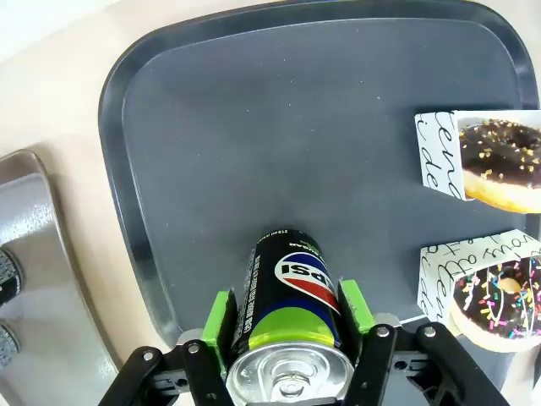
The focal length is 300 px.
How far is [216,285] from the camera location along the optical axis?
0.225 m

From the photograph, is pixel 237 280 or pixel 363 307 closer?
pixel 363 307

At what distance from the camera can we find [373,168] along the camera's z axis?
204 millimetres

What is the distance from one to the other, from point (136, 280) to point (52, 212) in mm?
92

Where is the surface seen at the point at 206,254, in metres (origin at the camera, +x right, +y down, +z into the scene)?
(-0.051, 0.026, 0.218)

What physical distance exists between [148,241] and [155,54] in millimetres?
136

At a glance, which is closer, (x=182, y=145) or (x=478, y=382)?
(x=478, y=382)

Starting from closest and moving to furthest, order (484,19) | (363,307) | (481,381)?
(481,381)
(363,307)
(484,19)

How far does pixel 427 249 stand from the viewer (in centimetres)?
21.8

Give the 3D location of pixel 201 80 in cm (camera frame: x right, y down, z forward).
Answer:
(-5.0, -9.2, 18.5)

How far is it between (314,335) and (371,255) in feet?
0.445

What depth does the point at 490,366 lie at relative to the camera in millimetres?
267

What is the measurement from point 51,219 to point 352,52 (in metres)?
0.266

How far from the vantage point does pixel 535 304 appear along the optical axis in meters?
0.142

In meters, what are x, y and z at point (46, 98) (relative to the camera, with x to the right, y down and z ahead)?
(-0.187, -0.097, 0.183)

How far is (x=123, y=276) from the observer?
224mm

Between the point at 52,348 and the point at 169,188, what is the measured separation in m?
0.235

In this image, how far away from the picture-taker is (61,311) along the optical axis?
9.09 inches

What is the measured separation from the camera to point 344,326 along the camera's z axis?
0.117m

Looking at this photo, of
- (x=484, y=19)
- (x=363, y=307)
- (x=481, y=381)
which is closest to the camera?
(x=481, y=381)

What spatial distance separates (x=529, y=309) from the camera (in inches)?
5.57

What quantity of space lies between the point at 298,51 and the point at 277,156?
0.073 metres

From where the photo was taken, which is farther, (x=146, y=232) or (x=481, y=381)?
(x=146, y=232)
